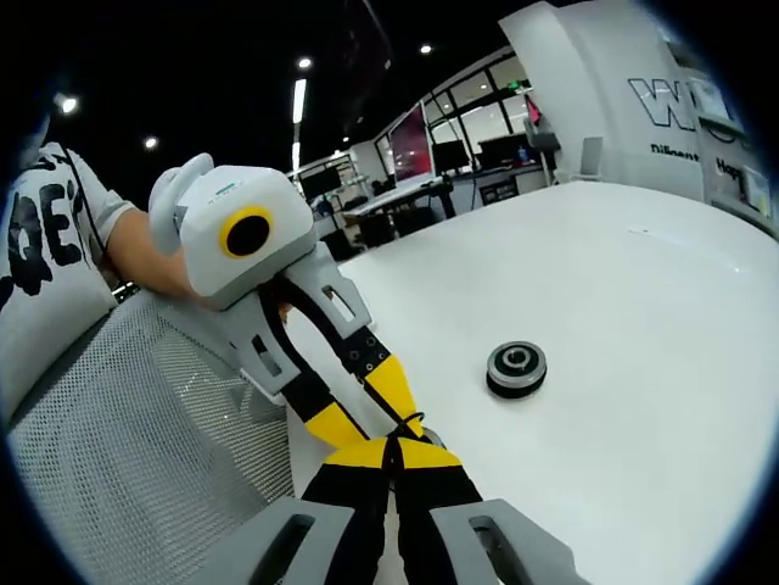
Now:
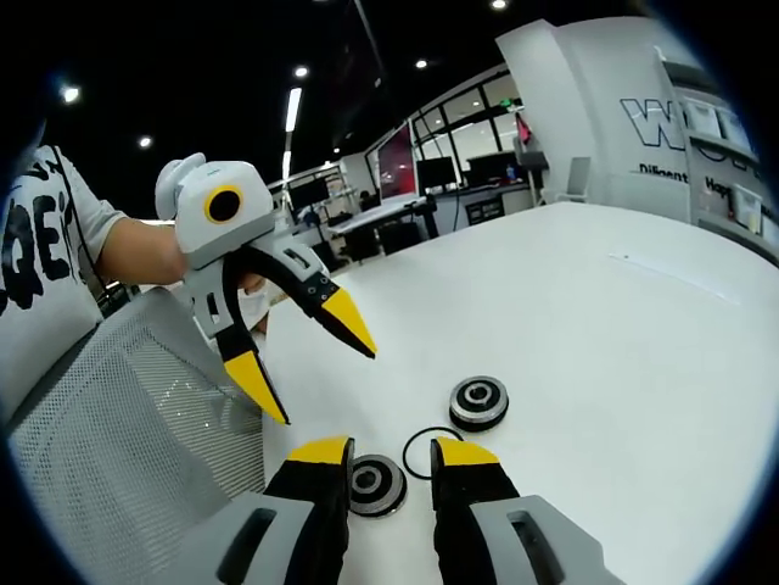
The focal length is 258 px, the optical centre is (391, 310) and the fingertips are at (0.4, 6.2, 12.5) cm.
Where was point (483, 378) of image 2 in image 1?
[521, 343]
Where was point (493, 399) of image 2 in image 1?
[532, 363]
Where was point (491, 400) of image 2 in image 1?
[529, 364]
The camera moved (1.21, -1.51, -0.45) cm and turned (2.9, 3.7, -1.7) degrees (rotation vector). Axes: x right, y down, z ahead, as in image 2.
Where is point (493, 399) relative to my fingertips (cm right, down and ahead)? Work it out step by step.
Match in image 1: (532, 363)
Lens distortion: too large to triangulate
Estimated depth ≈ 16.0 cm
Right of the camera ≈ 7.0 cm
Down from the camera ≈ 6.0 cm
Offset = (right, down, depth) - fingertips = (7.0, 6.0, 16.0) - (0.4, 6.2, 12.5) = (6.6, -0.2, 3.5) cm
Would closing now pinch that exact spot? no
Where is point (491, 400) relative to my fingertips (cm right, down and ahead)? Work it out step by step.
Match in image 1: (529, 364)
Lens distortion: too large to triangulate
Estimated depth ≈ 16.0 cm
Right of the camera ≈ 6.8 cm
Down from the camera ≈ 6.1 cm
Offset = (right, down, depth) - fingertips = (6.8, 6.1, 16.0) - (0.4, 6.2, 12.5) = (6.4, -0.1, 3.5) cm
Would closing now pinch that exact spot? no
